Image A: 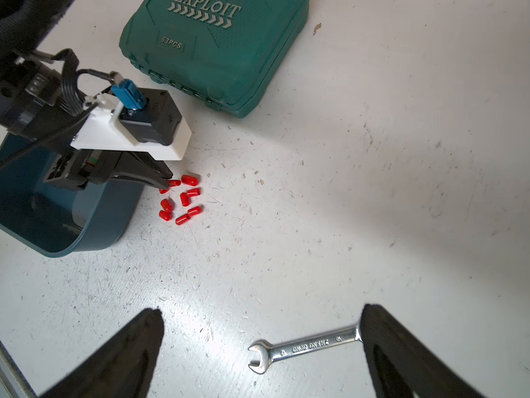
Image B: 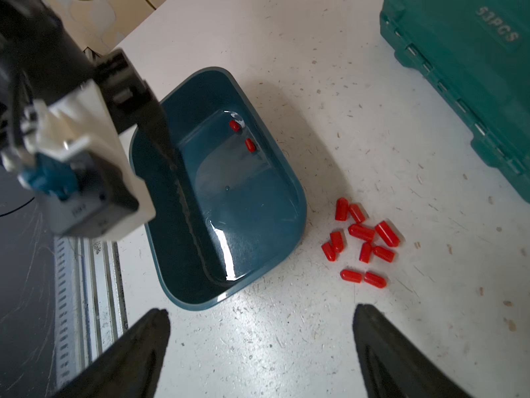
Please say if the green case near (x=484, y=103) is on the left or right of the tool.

right

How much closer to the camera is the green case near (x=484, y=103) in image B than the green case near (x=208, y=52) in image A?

10.7 cm

